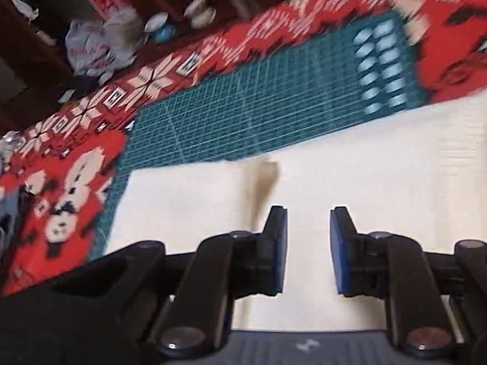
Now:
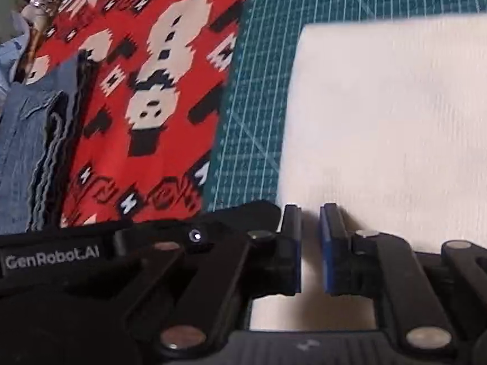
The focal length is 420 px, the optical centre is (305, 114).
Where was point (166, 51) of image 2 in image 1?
[74, 188]
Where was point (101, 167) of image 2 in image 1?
[27, 266]
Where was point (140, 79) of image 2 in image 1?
[57, 207]
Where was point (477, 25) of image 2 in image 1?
[210, 166]
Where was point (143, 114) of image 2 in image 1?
[55, 231]
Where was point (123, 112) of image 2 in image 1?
[44, 230]
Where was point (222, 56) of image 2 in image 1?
[103, 193]
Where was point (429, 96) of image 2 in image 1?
[175, 213]
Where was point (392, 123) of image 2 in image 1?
[155, 230]
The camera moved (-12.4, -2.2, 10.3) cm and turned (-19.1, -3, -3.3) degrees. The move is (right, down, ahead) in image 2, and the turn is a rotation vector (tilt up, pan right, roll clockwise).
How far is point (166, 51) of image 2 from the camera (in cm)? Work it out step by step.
In image 1: (74, 188)
Lens distortion: too large to triangulate
Depth ≈ 31.9 cm
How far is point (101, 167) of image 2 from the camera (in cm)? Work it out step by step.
In image 1: (27, 266)
Lens distortion: too large to triangulate
Depth ≈ 30.0 cm
